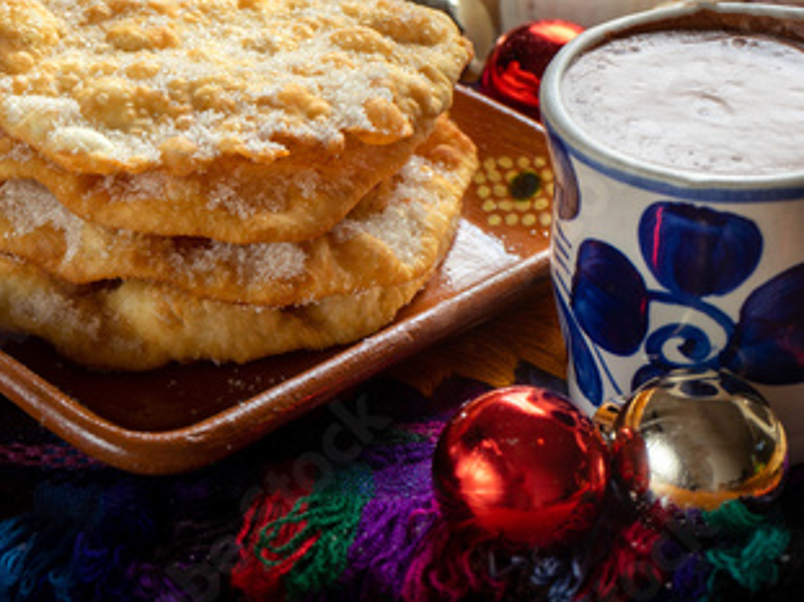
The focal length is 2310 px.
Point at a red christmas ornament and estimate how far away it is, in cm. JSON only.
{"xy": [520, 468], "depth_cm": 55.1}
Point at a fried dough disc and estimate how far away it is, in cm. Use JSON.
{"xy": [182, 60], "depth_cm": 61.1}
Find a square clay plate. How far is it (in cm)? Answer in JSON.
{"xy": [99, 401], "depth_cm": 59.6}
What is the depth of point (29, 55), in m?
0.610
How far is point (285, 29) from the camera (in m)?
0.634
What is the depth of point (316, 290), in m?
0.592
